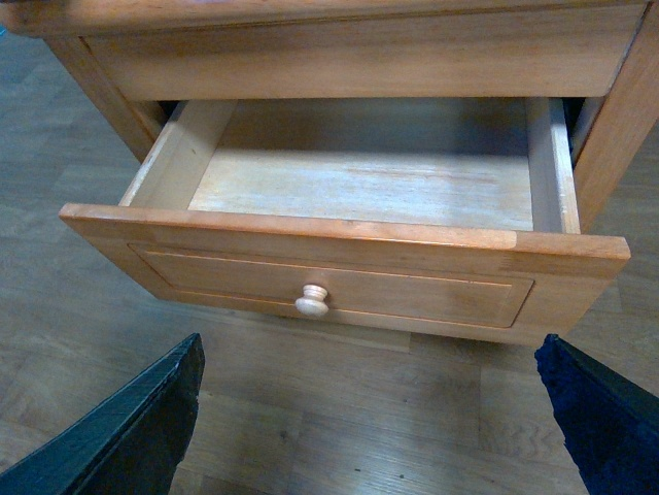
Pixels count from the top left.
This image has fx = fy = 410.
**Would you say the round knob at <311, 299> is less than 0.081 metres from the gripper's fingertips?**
no

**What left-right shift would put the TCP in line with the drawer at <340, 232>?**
Lining my fingers up with the drawer at <340, 232> takes a sideways move of 0.002 metres left.

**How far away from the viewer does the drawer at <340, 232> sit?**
The photo places the drawer at <340, 232> at a depth of 0.245 metres.

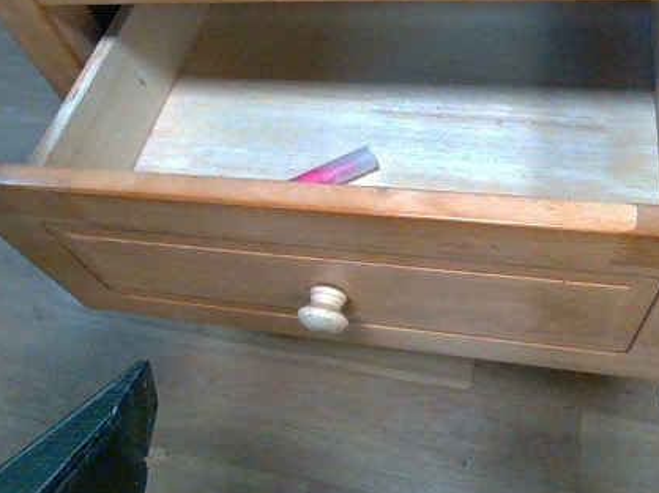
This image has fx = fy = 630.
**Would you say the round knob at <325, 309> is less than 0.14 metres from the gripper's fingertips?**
no

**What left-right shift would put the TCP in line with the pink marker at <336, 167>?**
Lining my fingers up with the pink marker at <336, 167> takes a sideways move of 0.016 metres left.

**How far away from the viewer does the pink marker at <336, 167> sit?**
The photo places the pink marker at <336, 167> at a depth of 0.383 metres.

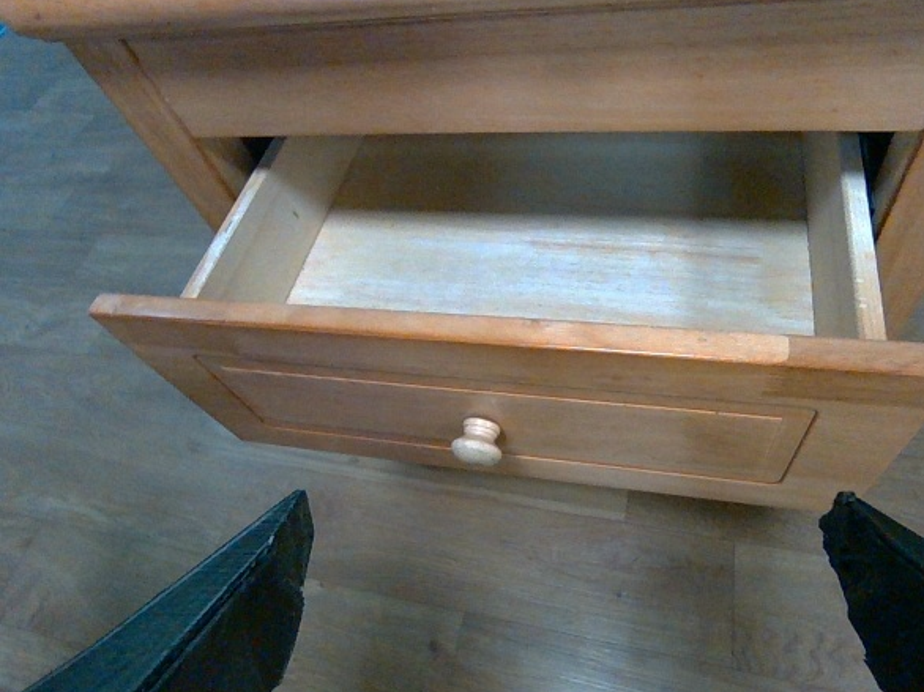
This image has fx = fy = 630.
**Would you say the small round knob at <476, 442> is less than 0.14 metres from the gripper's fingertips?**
no

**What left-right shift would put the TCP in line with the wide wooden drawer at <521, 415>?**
Lining my fingers up with the wide wooden drawer at <521, 415> takes a sideways move of 0.001 metres left.

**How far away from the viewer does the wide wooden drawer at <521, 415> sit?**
The photo places the wide wooden drawer at <521, 415> at a depth of 0.294 metres.

